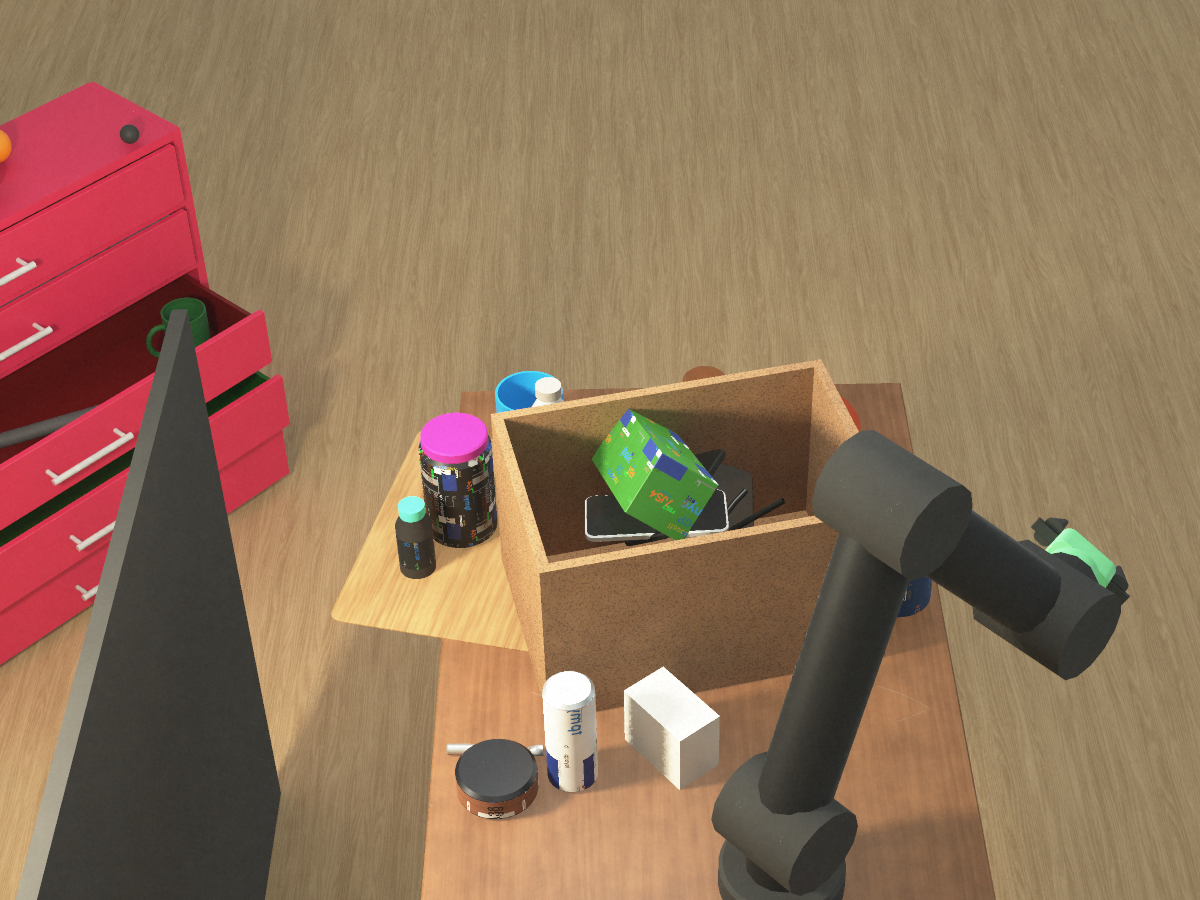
Let me know the depth of the box located at <654, 475>.
Answer: 2.08 meters
Let me know the depth of the can located at <496, 778>.
Answer: 2.08 meters
Let me know the depth of the block located at <671, 727>.
Answer: 2.07 meters
Let me know the depth of point <493, 640>.
Answer: 2.27 meters
Let me know the depth of point <989, 526>.
Answer: 1.84 meters
